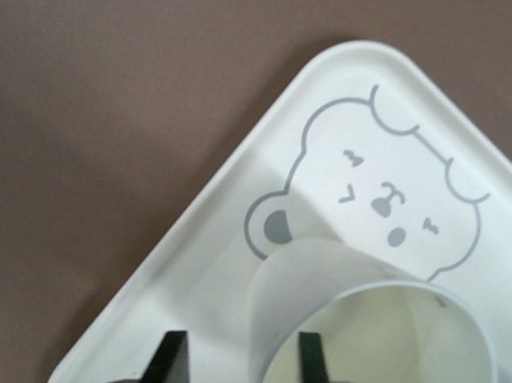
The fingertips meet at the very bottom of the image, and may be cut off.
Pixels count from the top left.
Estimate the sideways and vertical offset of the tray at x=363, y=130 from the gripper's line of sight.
49 mm right, 83 mm up
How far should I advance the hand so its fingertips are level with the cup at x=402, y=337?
40 mm
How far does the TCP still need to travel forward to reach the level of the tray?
56 mm
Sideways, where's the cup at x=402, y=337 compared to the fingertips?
64 mm right
